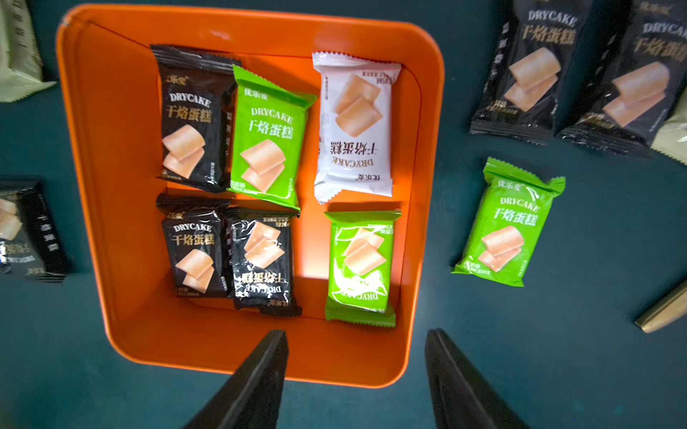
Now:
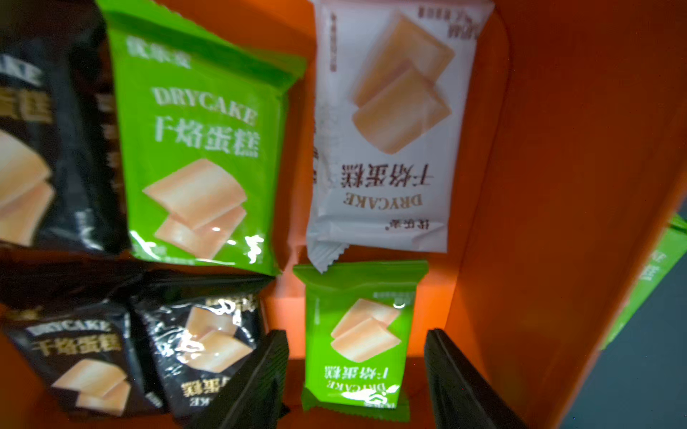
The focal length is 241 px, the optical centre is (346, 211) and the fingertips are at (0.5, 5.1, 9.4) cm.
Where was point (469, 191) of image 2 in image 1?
[407, 164]
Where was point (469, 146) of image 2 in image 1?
[404, 137]
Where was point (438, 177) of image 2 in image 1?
[380, 149]
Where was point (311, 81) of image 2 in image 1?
[318, 106]
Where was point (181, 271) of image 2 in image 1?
[247, 206]
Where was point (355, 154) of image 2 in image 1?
[337, 136]
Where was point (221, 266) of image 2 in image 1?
[270, 202]
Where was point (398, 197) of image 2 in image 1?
[360, 160]
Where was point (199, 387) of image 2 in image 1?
[251, 277]
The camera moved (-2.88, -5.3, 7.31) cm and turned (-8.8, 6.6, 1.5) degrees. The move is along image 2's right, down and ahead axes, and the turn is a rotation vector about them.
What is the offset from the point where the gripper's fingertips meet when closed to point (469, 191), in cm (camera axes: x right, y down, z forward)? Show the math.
Same point in image 1: (407, 164)
Lens distortion: small
Corrected for the turn = (407, 164) rotated by (8.8, -6.6, -1.5) degrees = (378, 124)
Parallax in x = 378 - 469 = -91 px
Pixels from centre = 378 - 346 = 32 px
Depth = (focal length * move right - pixels from centre * move ahead) / parallax = (241 * (-2.88) - 32 * 7.31) / (-91) = (-694.08 - 233.92) / (-91) = -928 / (-91) = 10.2 cm
Right of the camera = (x - centre x) * depth / focal length = (469 - 346) * 10.2 / 241 = 5.2 cm
Down from the camera = (y - centre y) * depth / focal length = (191 - 211) * 10.2 / 241 = -0.8 cm
From the fingertips = (right, down, depth) - fingertips = (5.2, -0.8, 10.2) - (0.5, 5.1, 9.4) = (4.7, -5.9, 0.8) cm
Between the fingers? no
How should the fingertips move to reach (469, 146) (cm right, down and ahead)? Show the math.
Same point in image 1: (404, 137)
Lens distortion: small
Corrected for the turn = (404, 137) rotated by (8.8, -6.6, -1.5) degrees = (375, 95)
Parallax in x = 375 - 469 = -94 px
Pixels from centre = 375 - 346 = 29 px
Depth = (focal length * move right - pixels from centre * move ahead) / parallax = (241 * (-2.88) - 29 * 7.31) / (-94) = (-694.08 - 211.99) / (-94) = -906.07 / (-94) = 9.6 cm
Right of the camera ~ 4.9 cm
Down from the camera ~ -2.4 cm
From the fingertips = (right, down, depth) - fingertips = (4.9, -2.4, 9.6) - (0.5, 5.1, 9.4) = (4.4, -7.5, 0.2) cm
Between the fingers? no
